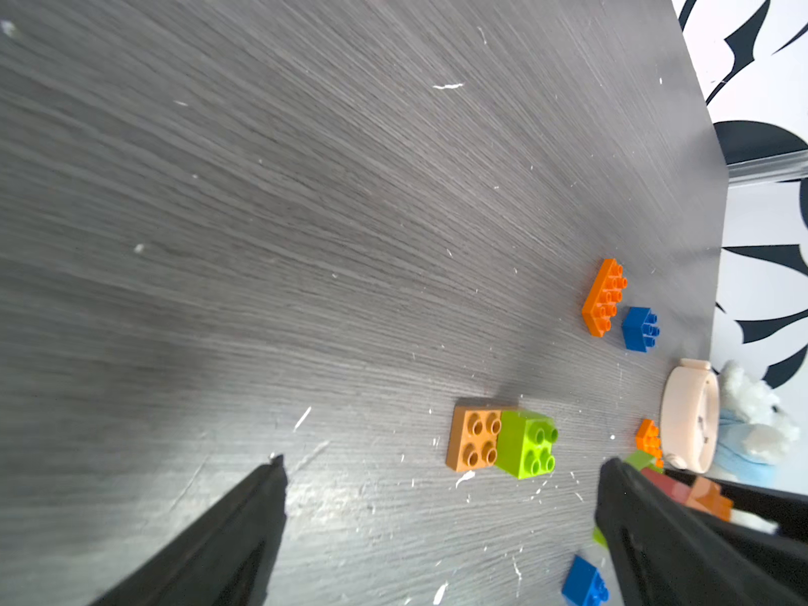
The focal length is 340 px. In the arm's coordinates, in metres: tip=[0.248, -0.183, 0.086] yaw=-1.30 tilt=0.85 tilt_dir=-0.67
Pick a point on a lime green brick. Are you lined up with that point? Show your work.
Lime green brick: at (527, 435)
Going straight down, the gripper lands at: (325, 415)
Error right in the image ≈ 0.110 m
Error up in the image ≈ -0.030 m
Image right, in the arm's axes = (cos(yaw), sin(yaw)) = (cos(-1.30), sin(-1.30)) = (0.267, -0.964)
Image up, in the arm's axes = (-sin(yaw), cos(yaw)) = (0.964, 0.267)
Move = error right * image right + error up * image up = 0.110 * (0.267, -0.964) + (-0.030) * (0.964, 0.267) = (0.000, -0.114) m
Target = tip + move = (0.248, -0.183) + (0.000, -0.114) = (0.248, -0.297) m
Length of the move = sqrt(0.000^2 + (-0.114)^2) = 0.114 m
Lined up (within 0.02 m)? 0.114 >= 0.02, so no
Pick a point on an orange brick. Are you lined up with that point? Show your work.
Orange brick: at (605, 296)
Going straight down, the gripper lands at: (325, 415)
Error right in the image ≈ 0.247 m
Error up in the image ≈ 0.045 m
Image right, in the arm's axes = (cos(yaw), sin(yaw)) = (cos(-1.30), sin(-1.30)) = (0.267, -0.964)
Image up, in the arm's axes = (-sin(yaw), cos(yaw)) = (0.964, 0.267)
Move = error right * image right + error up * image up = 0.247 * (0.267, -0.964) + 0.045 * (0.964, 0.267) = (0.109, -0.226) m
Target = tip + move = (0.248, -0.183) + (0.109, -0.226) = (0.357, -0.409) m
Length of the move = sqrt(0.109^2 + (-0.226)^2) = 0.251 m
Lined up (within 0.02 m)? 0.251 >= 0.02, so no
